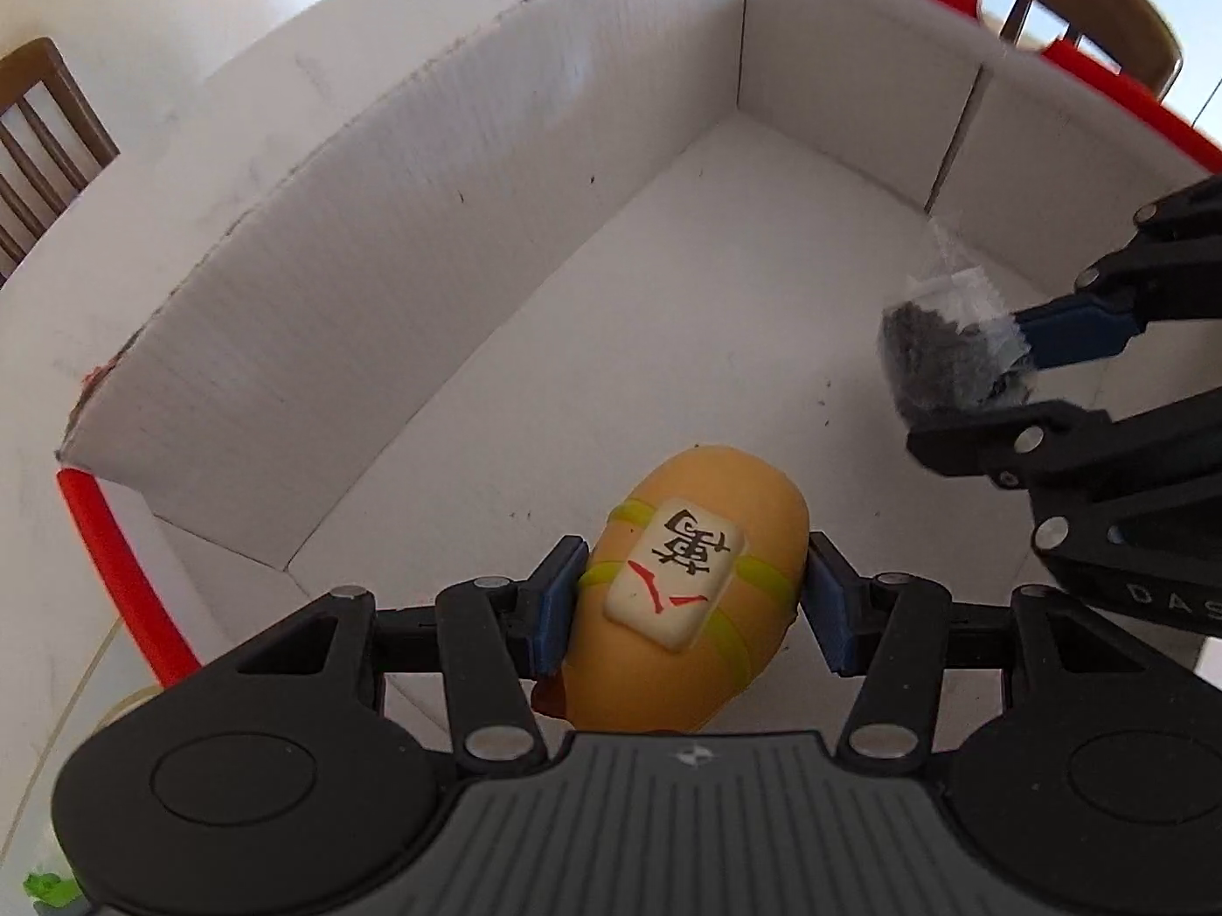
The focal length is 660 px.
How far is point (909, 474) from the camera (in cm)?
21.5
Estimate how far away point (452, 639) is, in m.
0.082
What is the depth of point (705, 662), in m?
0.115
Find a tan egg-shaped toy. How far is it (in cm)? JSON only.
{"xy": [691, 582], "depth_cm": 11.8}
